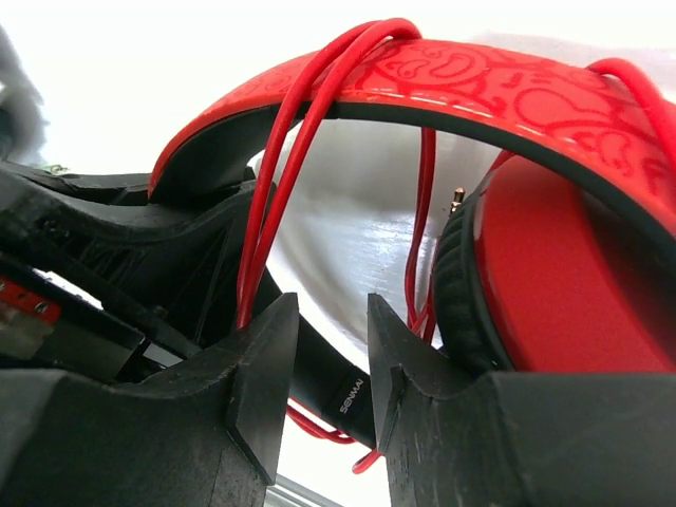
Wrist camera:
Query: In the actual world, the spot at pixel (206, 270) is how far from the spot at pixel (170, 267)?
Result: 19 millimetres
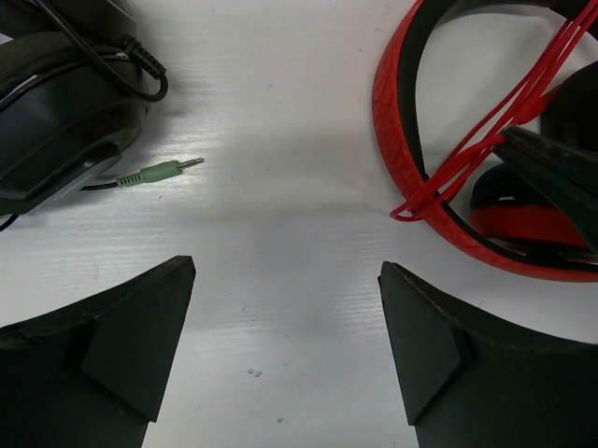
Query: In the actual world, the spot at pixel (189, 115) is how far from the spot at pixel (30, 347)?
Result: 169 millimetres
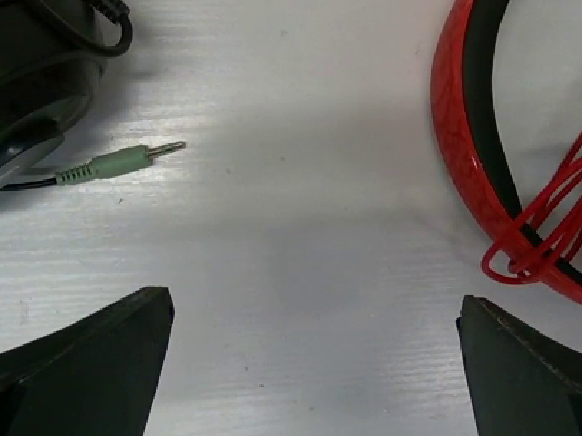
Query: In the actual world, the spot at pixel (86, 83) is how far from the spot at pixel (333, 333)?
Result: 134 millimetres
